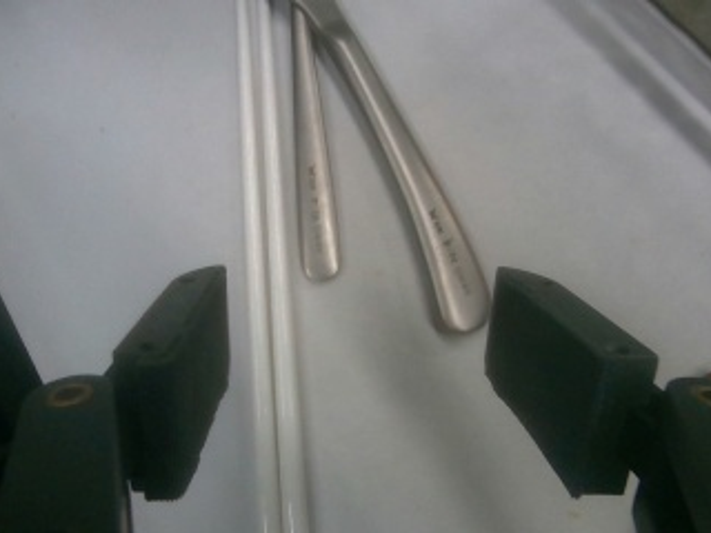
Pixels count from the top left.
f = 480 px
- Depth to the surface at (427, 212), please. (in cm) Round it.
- Looks like 16 centimetres.
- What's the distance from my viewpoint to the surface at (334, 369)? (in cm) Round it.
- The camera is 15 centimetres from the surface at (334, 369).
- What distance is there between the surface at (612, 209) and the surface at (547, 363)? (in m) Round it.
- Estimated: 0.10 metres.
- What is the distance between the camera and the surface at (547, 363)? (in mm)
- Roughly 84 millimetres.
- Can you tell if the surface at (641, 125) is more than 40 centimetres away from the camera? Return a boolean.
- False
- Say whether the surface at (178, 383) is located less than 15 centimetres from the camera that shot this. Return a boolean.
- True
